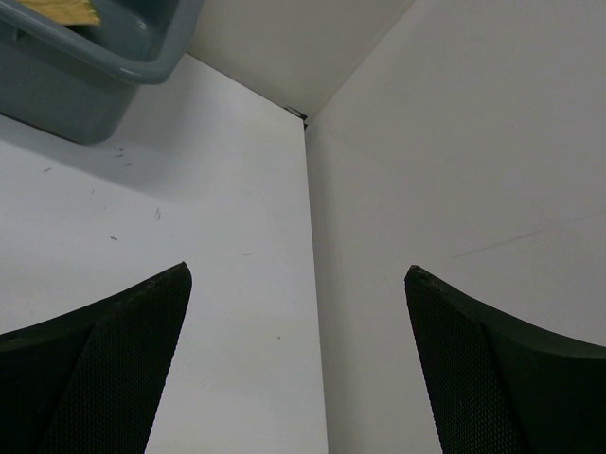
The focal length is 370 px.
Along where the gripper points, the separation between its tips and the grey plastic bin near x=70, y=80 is 24 cm.
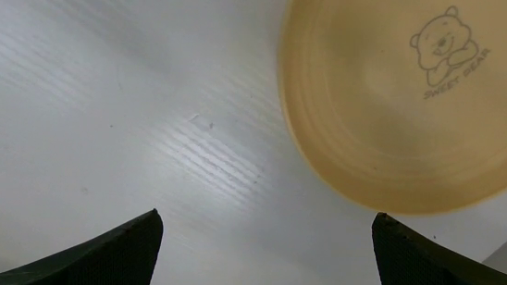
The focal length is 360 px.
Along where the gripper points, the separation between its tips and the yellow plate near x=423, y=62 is 11 cm.
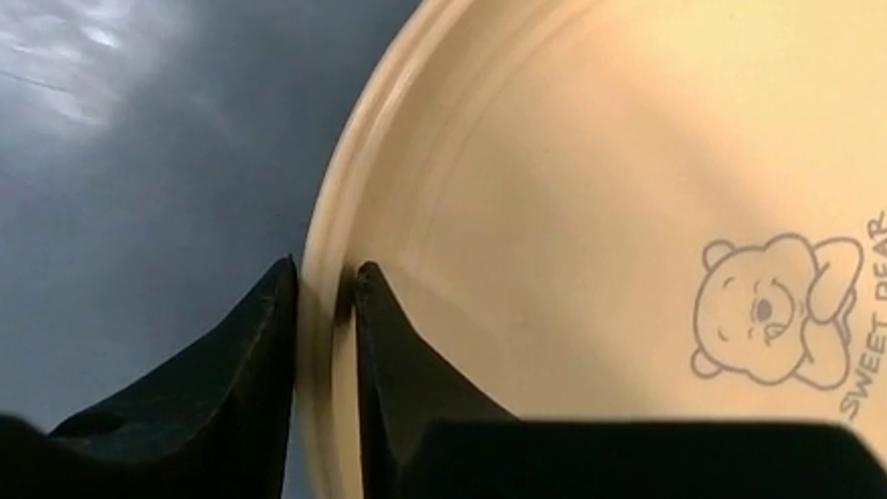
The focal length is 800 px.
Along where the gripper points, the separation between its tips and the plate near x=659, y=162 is 2 cm.
